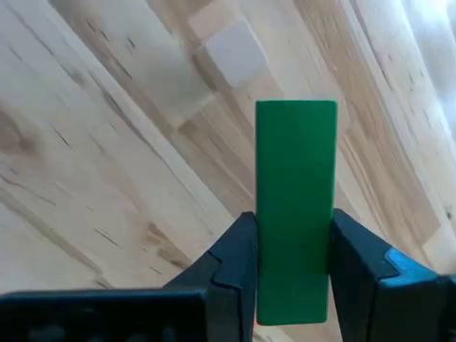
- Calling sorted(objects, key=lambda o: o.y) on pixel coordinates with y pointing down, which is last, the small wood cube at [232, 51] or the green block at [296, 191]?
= the green block
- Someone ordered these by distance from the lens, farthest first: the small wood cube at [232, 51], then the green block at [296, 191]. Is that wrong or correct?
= correct
